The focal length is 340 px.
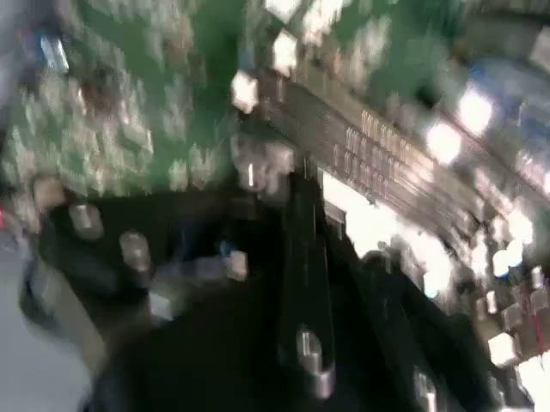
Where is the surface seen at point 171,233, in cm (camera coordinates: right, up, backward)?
(-2.6, -0.7, -8.5)

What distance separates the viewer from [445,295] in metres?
0.221

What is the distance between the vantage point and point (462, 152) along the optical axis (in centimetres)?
16.4

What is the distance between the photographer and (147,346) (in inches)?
2.31

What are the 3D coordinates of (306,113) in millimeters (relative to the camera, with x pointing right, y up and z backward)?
(15, 41, -153)

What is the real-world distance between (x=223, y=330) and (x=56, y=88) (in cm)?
14.3

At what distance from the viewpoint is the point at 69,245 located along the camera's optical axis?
67 millimetres

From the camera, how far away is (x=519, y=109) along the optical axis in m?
0.152

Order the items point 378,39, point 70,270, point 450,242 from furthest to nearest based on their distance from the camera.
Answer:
point 450,242 > point 378,39 > point 70,270

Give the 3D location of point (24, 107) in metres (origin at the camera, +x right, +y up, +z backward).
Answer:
(-0.116, 0.045, -0.156)

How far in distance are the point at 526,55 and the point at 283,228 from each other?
0.083m

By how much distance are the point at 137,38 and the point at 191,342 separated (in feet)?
0.421

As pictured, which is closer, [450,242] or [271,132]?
[271,132]

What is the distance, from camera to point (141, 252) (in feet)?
0.239

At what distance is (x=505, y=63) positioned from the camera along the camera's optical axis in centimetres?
10.9

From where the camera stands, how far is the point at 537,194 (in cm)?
17.3

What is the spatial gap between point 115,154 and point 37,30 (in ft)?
0.191

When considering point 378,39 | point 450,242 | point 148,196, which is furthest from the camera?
point 450,242

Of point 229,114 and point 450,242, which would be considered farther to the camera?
point 450,242

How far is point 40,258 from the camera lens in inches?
2.85

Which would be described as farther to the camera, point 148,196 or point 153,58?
point 153,58

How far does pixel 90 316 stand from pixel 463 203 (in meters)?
0.178

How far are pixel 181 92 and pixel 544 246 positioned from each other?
0.718 feet
